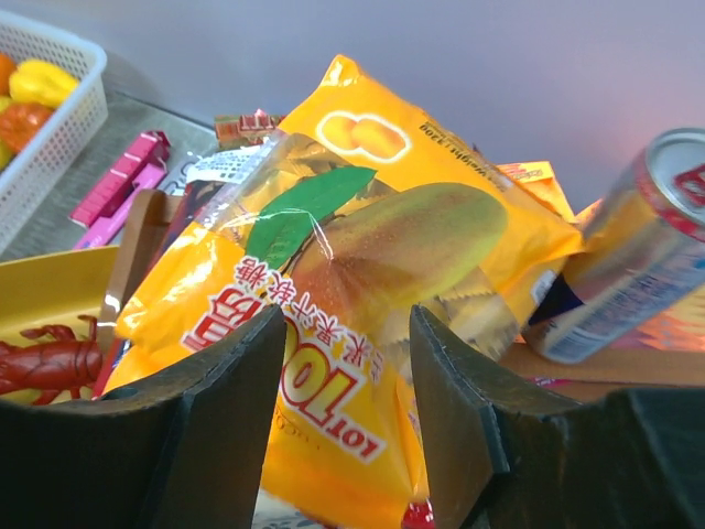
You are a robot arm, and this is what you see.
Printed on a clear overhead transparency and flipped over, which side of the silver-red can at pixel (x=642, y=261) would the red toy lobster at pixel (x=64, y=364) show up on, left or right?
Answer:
Right.
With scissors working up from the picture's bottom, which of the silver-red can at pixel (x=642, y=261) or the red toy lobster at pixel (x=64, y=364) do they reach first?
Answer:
The red toy lobster.
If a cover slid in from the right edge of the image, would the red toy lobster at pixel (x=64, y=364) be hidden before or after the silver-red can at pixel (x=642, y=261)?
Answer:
After.
